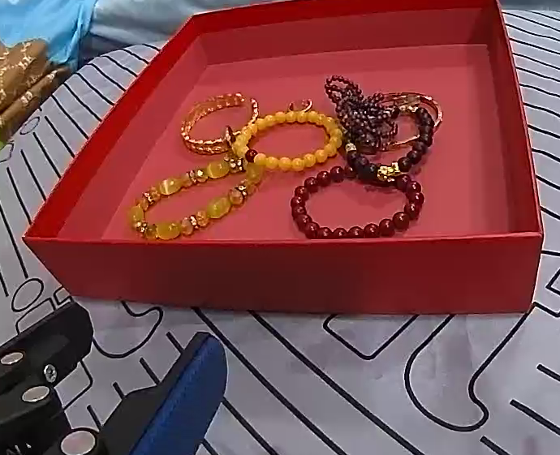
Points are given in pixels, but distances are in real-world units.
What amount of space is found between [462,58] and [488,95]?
5.1 centimetres

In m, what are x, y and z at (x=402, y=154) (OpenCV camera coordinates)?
(0.068, -0.041, 0.272)

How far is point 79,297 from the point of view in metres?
0.27

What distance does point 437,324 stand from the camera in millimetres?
197

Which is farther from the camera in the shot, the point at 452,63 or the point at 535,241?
the point at 452,63

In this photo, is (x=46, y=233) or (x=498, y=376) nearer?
(x=498, y=376)

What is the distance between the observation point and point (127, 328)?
244 millimetres

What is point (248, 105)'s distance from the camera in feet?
1.15

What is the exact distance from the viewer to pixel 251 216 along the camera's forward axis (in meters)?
0.27

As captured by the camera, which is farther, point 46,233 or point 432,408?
point 46,233

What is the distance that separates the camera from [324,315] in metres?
0.22

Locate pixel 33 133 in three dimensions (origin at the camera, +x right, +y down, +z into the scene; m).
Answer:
(-0.241, -0.084, 0.437)

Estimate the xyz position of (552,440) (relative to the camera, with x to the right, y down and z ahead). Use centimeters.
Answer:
(9.3, 7.9, 15.0)

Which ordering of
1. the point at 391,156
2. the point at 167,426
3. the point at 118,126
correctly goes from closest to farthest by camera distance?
the point at 167,426, the point at 391,156, the point at 118,126

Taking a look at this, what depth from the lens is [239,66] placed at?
0.39 m

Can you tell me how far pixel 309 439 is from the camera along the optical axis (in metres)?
0.18

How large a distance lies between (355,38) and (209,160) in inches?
5.77

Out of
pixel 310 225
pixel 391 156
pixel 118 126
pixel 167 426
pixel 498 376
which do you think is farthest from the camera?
pixel 118 126

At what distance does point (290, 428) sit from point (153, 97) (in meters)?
0.25

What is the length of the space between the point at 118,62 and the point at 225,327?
0.37m

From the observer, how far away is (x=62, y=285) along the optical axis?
0.26m

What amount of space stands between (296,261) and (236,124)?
17.0cm

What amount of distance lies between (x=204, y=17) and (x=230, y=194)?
0.601ft
